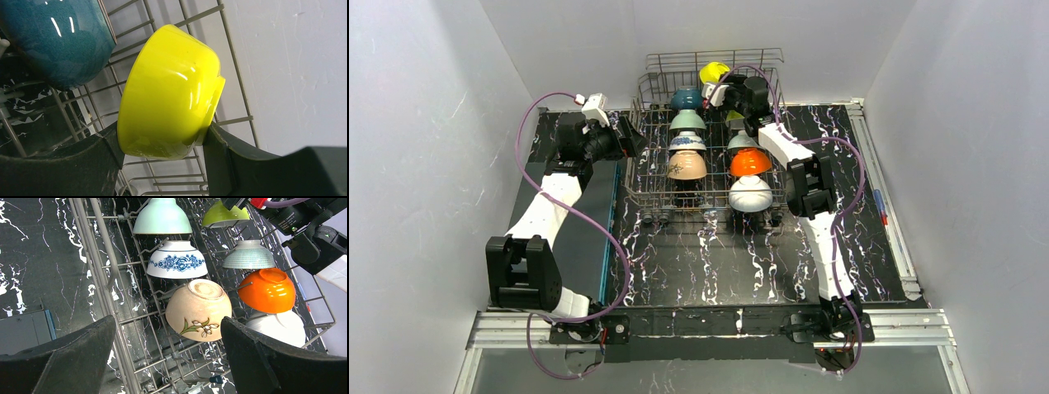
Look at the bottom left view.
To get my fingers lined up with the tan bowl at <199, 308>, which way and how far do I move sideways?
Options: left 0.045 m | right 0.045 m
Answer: right 0.045 m
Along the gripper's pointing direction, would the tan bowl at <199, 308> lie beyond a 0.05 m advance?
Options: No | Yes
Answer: Yes
